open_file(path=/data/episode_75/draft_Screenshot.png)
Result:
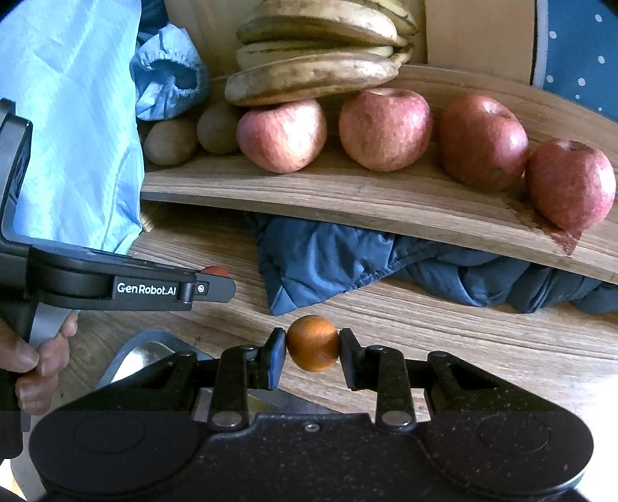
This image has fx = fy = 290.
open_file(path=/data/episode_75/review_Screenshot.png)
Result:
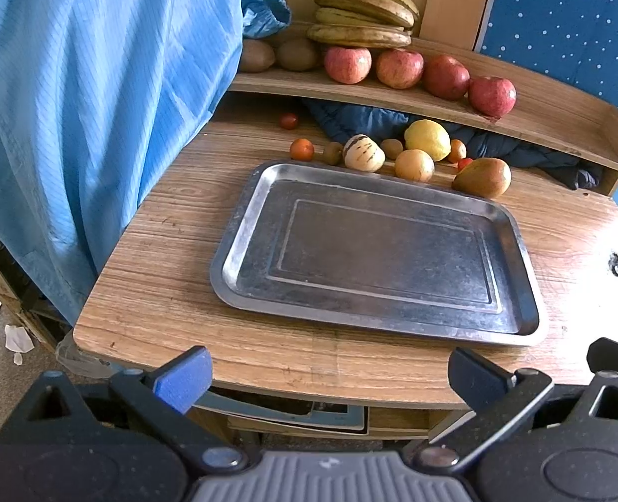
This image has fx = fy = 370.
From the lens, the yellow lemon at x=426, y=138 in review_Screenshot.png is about 44.1 cm away.
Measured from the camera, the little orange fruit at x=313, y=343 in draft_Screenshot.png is 13.3 cm away.
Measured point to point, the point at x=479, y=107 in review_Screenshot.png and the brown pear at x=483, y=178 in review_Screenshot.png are 13.4 cm apart.
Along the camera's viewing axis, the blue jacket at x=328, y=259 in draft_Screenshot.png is 19.7 cm out.
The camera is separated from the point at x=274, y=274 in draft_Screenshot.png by 21.5 cm.
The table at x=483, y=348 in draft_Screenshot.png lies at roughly 17.0 cm from the camera.
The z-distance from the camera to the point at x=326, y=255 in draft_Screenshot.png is 19.6 cm.
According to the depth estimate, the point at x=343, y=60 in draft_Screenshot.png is 13.8 cm from the camera.
